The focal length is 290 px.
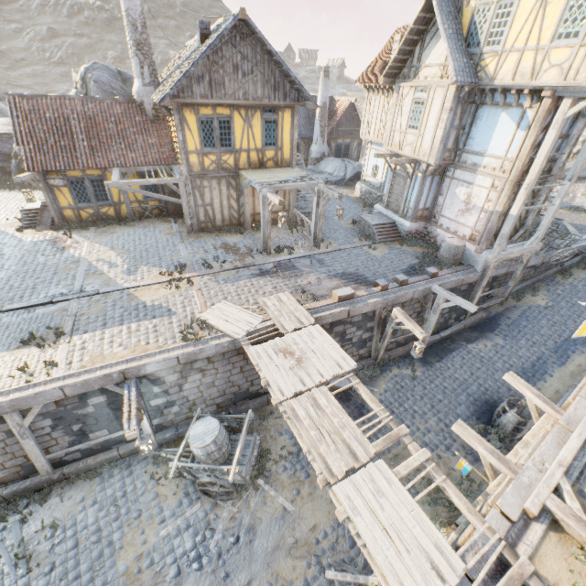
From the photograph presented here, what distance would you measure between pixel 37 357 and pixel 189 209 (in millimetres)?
9358

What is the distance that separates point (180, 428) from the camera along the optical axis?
32.1ft

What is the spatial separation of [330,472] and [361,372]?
6.82 m

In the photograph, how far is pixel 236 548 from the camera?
761 centimetres

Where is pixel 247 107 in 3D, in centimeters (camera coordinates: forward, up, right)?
(1352, 856, -209)

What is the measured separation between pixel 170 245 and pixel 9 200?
13230mm

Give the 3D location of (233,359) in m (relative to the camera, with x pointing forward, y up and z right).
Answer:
(9.80, -2.22, -1.97)

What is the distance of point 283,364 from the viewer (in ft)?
26.8

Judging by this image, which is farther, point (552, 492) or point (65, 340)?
point (65, 340)

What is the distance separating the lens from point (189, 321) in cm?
986

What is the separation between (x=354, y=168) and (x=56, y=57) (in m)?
67.3

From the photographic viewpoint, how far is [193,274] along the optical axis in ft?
40.1

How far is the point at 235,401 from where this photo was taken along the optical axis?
10.5 metres

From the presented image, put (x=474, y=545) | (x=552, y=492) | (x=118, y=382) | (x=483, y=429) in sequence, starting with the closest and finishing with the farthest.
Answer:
1. (x=474, y=545)
2. (x=552, y=492)
3. (x=118, y=382)
4. (x=483, y=429)

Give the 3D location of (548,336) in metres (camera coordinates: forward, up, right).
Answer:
(13.82, -2.05, 12.03)

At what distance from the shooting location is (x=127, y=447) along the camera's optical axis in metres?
9.23

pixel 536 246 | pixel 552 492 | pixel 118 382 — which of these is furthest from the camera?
pixel 536 246

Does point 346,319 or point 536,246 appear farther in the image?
point 536,246

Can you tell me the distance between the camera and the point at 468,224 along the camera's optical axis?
13.7 meters

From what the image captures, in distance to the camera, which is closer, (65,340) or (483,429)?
(65,340)

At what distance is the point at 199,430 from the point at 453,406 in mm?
9407

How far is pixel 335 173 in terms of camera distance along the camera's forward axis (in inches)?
1002

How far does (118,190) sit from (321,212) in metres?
11.1
